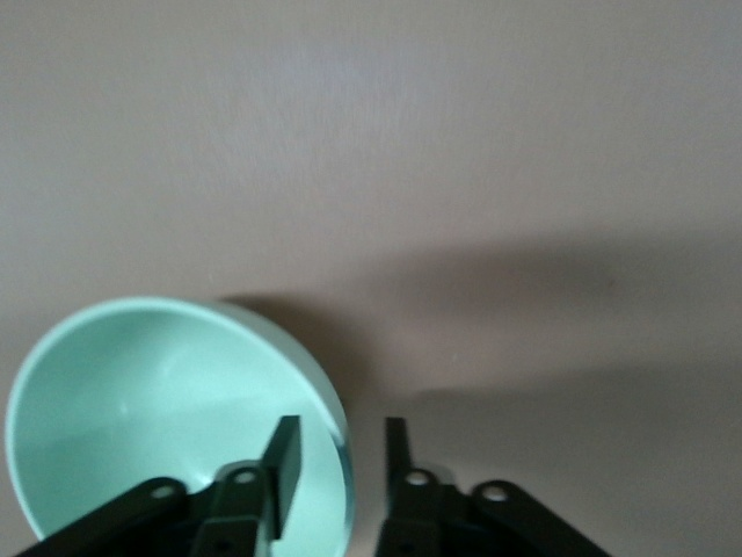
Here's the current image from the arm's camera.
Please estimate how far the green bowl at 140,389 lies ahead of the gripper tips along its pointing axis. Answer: The green bowl at 140,389: 4.7 cm.
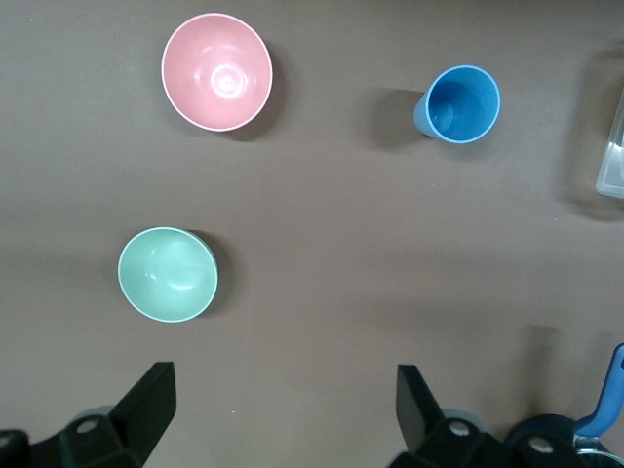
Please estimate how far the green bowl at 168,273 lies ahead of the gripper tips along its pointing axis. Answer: The green bowl at 168,273: 39.4 cm.
